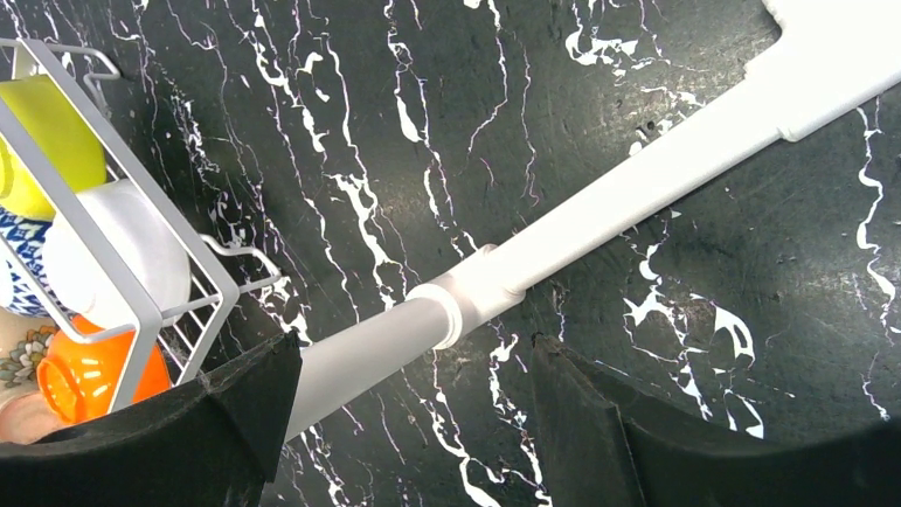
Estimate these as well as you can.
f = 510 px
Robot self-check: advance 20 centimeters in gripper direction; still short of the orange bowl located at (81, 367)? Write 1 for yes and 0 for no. 0
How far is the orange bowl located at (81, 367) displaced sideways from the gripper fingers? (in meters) Left: 0.253 meters.
